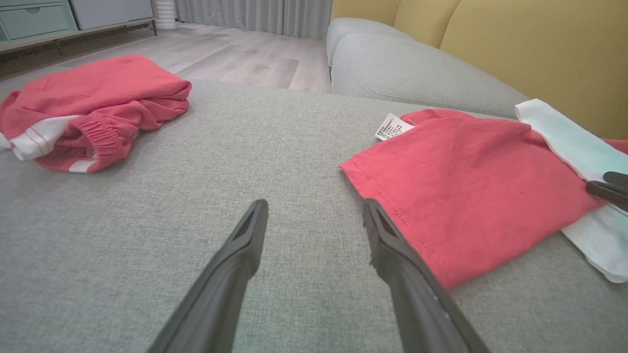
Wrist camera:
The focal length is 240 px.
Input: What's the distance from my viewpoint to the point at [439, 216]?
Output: 163 mm
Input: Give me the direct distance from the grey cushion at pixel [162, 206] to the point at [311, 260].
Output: 111 mm
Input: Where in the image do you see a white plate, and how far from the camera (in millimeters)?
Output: not in the image
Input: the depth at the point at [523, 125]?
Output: 236 mm
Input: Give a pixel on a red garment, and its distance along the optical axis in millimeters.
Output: [471, 191], 190 mm
